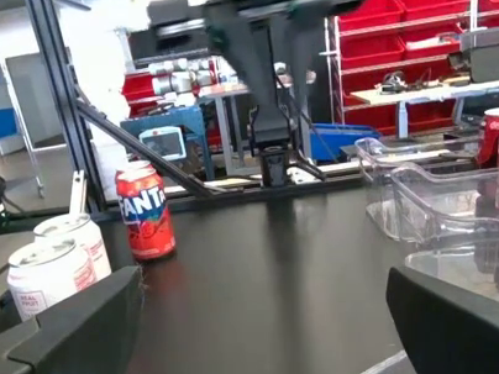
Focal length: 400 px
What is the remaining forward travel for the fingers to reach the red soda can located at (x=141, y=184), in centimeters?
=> 41.9
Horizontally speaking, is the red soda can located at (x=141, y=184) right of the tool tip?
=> No
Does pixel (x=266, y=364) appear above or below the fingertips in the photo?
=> Below
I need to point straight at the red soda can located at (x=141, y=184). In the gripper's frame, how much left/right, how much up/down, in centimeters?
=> 13.0 to the left / 9.9 down
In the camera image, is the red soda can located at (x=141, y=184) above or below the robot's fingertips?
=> Above
